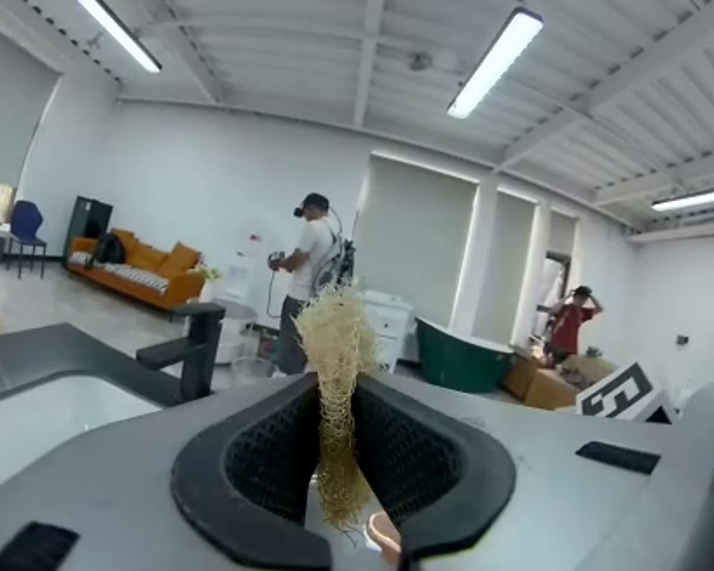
Operator: What's the range from the camera to the spot at (486, 70)?
Robot: Depth: 137 centimeters.
Operator: What's the range from the camera to the spot at (510, 182)?
Robot: Depth: 329 centimeters.
Operator: What's the range from the camera to the spot at (191, 187)?
Robot: Depth: 283 centimeters.
Operator: What's the range from the camera to the spot at (435, 332)?
Robot: Depth: 277 centimeters.
Operator: What's the range from the camera to the spot at (542, 205)?
Robot: Depth: 337 centimeters.
